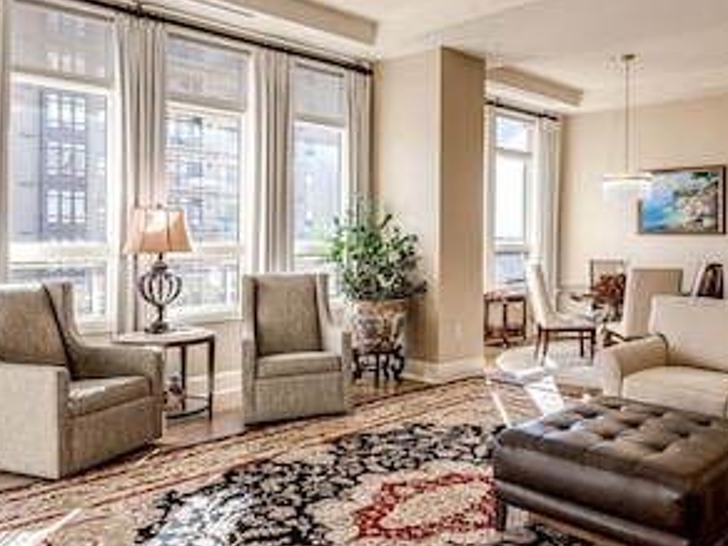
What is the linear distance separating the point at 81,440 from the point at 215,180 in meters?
2.55

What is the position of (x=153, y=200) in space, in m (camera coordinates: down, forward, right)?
(-0.54, 5.43, -1.48)

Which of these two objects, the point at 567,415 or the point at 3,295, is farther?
the point at 3,295

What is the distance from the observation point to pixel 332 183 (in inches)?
260

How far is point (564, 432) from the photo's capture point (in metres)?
2.75

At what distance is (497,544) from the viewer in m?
2.76

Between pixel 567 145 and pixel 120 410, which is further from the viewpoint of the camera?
pixel 567 145

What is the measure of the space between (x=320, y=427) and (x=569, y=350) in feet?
12.7

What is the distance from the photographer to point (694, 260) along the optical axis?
24.7ft

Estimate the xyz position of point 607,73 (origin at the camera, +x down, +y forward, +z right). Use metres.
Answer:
(-2.32, 7.33, 2.84)

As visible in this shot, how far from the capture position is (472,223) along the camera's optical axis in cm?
620

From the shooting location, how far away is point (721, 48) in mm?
6125

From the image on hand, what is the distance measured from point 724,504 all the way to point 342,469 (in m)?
2.05

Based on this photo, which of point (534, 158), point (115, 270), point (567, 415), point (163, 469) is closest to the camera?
point (567, 415)

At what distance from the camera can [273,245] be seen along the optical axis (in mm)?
6048

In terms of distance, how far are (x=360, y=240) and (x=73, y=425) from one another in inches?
110

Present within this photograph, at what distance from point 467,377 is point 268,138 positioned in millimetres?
2710

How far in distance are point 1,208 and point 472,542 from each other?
3.71 metres

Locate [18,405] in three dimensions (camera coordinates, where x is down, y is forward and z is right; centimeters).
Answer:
(70, 404, -175)

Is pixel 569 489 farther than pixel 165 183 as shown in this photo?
No

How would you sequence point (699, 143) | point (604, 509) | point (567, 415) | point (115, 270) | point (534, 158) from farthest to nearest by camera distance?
point (534, 158), point (699, 143), point (115, 270), point (567, 415), point (604, 509)

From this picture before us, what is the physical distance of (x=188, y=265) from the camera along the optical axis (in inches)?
230

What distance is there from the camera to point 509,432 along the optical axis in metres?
2.81
